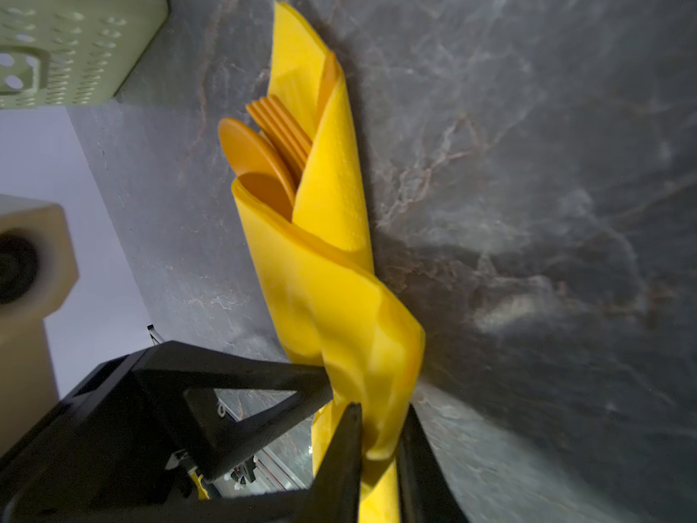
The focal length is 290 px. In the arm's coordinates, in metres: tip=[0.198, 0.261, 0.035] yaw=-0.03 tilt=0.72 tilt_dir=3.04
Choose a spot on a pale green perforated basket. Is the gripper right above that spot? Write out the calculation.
Pale green perforated basket: pixel (55, 51)
Spot straight below the gripper: (415, 375)
Gap right in the picture: about -0.200 m
Gap up in the picture: about 0.111 m
Picture right, in the arm's axes = (cos(yaw), sin(yaw)) = (cos(-0.03), sin(-0.03)) = (1.000, -0.030)
Picture up, in the arm's axes = (-sin(yaw), cos(yaw)) = (0.030, 1.000)
Move = gap right * picture right + gap up * picture up = -0.200 * (1.000, -0.030) + 0.111 * (0.030, 1.000) = (-0.197, 0.117) m
Target = tip + move = (0.198, 0.261) + (-0.197, 0.117) = (0.001, 0.378) m
Distance to move = sqrt((-0.197)^2 + 0.117^2) = 0.229 m
Lined up (within 0.02 m)? 0.229 >= 0.02, so no
